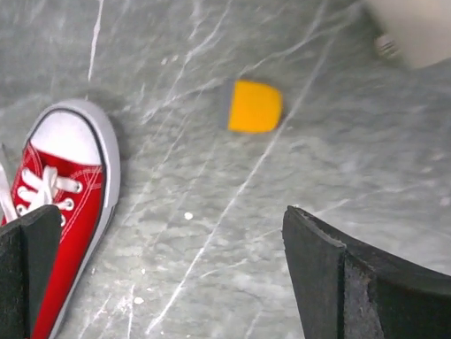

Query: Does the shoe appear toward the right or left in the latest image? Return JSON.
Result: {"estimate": "left"}
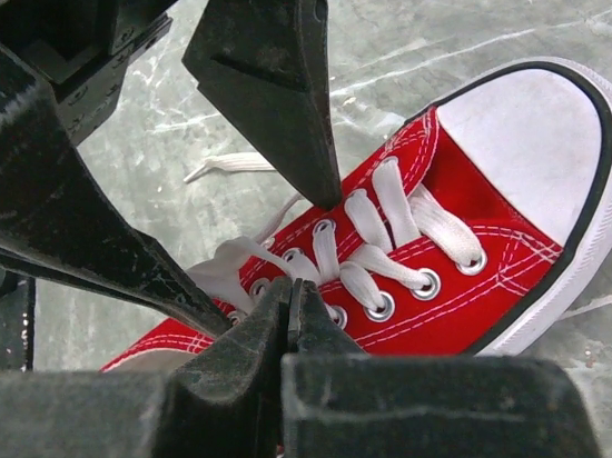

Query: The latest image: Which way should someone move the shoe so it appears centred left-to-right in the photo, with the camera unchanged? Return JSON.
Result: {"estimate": "left"}
